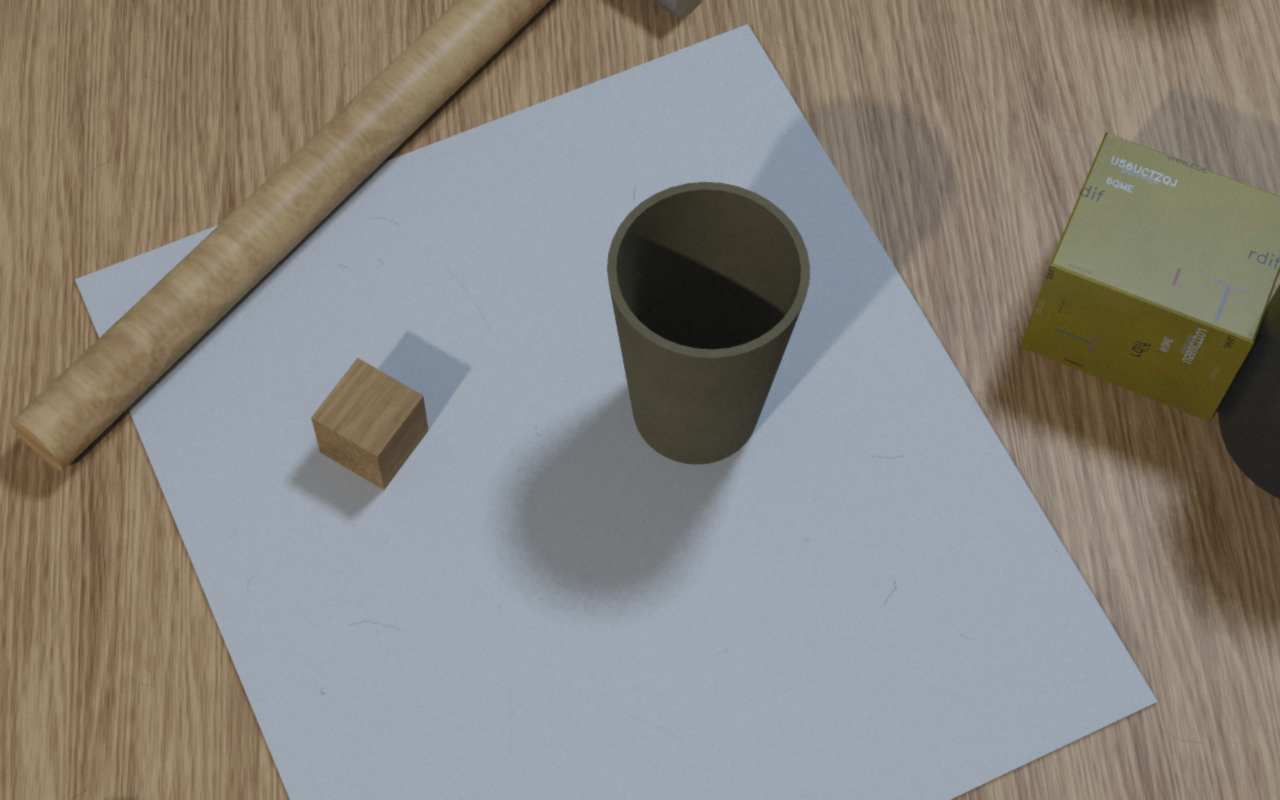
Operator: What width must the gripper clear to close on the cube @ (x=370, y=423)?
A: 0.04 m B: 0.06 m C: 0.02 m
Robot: A
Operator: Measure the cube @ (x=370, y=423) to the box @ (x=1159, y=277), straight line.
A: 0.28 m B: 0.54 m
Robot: A
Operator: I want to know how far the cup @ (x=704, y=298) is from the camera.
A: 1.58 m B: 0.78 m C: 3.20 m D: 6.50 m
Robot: B
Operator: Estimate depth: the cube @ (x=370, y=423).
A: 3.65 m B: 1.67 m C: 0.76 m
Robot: C
